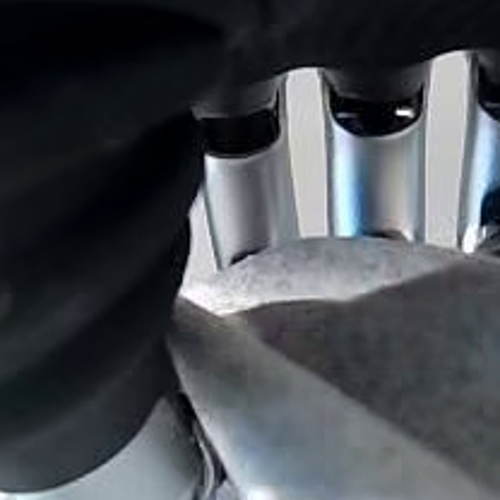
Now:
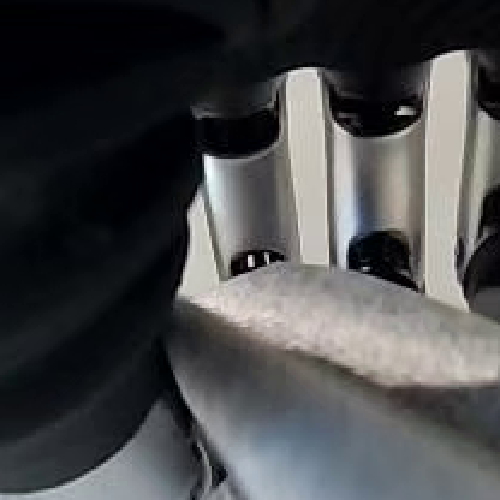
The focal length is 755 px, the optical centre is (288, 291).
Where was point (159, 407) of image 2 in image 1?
on the gripper
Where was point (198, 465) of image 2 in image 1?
on the gripper
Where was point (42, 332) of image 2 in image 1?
on the gripper
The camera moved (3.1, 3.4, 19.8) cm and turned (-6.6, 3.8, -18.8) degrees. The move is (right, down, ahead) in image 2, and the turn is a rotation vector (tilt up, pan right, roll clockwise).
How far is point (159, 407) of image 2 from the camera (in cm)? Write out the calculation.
Match in image 1: it moves with the camera, so can't triangulate
Estimated depth ≈ 10.6 cm
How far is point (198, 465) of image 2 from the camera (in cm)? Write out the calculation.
Match in image 1: it moves with the camera, so can't triangulate
Estimated depth ≈ 12.4 cm
